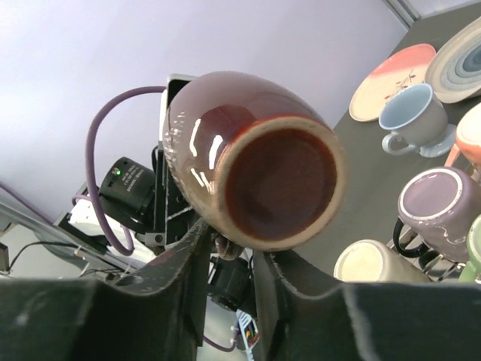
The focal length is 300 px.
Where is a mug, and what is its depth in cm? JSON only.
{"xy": [258, 163], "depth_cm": 9.1}
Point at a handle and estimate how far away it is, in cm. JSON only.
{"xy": [391, 137], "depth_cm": 44.8}
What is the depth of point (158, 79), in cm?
71.1
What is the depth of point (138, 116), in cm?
72.3
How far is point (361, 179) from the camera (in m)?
0.583
